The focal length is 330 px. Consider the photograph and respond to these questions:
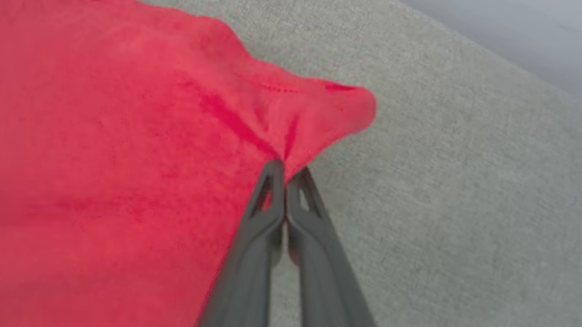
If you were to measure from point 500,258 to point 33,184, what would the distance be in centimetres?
26.4

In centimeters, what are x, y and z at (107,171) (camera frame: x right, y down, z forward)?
(-9.8, 0.4, 16.9)

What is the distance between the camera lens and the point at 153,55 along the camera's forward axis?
17.6 cm

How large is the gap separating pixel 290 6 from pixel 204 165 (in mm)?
117

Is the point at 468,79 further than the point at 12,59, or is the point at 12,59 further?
the point at 468,79

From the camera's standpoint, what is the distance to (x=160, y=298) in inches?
6.39

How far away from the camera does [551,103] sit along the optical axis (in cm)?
21.7

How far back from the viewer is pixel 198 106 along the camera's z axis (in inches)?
6.92

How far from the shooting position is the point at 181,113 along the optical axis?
0.176m

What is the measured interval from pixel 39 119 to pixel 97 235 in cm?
7.2

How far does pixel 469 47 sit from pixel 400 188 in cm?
11.2

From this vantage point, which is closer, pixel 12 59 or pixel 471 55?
pixel 12 59

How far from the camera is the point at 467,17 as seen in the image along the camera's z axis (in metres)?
0.364

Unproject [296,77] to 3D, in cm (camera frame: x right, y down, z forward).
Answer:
(0.3, -4.8, 17.8)

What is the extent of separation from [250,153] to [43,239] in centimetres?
11.6

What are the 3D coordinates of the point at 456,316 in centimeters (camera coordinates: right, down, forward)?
(9.2, 8.5, 18.3)

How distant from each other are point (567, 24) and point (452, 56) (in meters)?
0.212

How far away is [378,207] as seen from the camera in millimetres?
186

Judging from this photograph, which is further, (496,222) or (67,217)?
(496,222)

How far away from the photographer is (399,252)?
184 millimetres

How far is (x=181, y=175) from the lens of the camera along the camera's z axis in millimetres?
172
